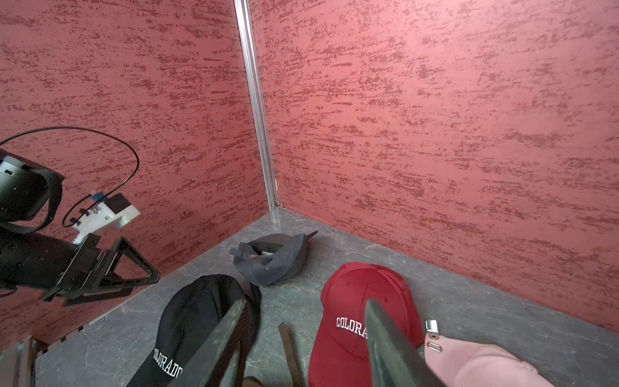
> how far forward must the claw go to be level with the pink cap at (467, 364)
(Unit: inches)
Approximately 4.3in.
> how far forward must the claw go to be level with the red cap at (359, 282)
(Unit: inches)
Approximately 8.9in.
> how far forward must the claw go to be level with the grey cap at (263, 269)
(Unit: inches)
Approximately 11.3in.
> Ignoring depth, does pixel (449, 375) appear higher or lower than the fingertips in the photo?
Pixel (449, 375) is lower in the photo.
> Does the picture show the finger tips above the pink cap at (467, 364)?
Yes.
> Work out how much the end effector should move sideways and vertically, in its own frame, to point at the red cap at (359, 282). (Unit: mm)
To line the gripper up with the red cap at (359, 282) in its own frame, it should move 98mm to the right and 235mm down.
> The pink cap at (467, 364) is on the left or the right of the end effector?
I'd say right.
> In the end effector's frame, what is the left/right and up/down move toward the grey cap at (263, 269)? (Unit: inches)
The alignment correction needed for the grey cap at (263, 269) in the gripper's frame is 3.7in to the left and 10.5in down.
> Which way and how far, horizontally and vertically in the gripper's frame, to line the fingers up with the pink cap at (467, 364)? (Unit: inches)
To line the gripper up with the pink cap at (467, 364) in its own frame, it should move 8.9in to the right and 9.9in down.
